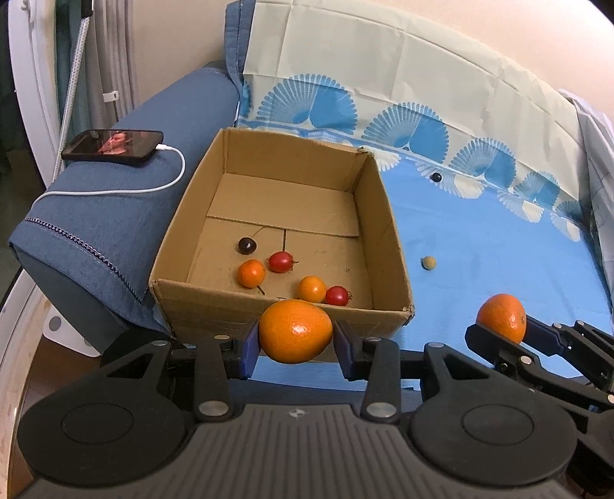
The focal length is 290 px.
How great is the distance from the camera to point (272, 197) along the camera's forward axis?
1.703 ft

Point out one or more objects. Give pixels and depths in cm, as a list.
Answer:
- sofa armrest (115, 215): 28.2 cm
- near-black berry (436, 177): 71.3 cm
- phone (112, 146): 31.9 cm
- sheet (499, 253): 57.2 cm
- dark purple-black cherry (246, 245): 41.6 cm
- yellowish-beige small fruit (428, 263): 49.8 cm

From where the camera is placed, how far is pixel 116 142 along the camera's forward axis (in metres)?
0.326

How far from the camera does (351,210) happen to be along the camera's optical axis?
53.0 cm

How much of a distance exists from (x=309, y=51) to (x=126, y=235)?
2.079 ft

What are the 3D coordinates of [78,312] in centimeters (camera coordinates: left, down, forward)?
(28.3, 7.2, 28.0)

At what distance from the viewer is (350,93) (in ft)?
2.180

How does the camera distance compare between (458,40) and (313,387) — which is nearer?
(313,387)

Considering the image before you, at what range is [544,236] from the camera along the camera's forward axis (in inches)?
26.43

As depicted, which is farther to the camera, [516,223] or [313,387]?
[516,223]

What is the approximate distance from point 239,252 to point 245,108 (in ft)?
1.571

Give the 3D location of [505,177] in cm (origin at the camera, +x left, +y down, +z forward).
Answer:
(-70.0, -26.8, 76.1)

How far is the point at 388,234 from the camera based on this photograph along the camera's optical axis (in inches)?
14.91

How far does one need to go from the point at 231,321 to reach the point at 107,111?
803mm

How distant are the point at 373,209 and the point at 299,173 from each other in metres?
0.171

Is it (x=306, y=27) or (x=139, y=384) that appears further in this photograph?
(x=306, y=27)

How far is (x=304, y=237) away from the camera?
0.471m

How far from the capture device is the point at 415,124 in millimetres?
705
